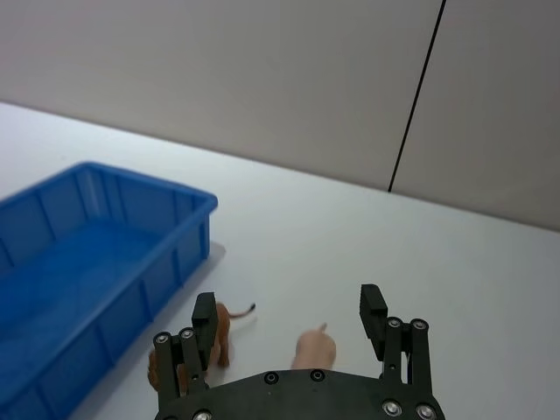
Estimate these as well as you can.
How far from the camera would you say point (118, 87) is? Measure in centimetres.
60.2 centimetres
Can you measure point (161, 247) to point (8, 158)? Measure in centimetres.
40.7 centimetres
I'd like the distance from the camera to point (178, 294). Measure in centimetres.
32.6 centimetres
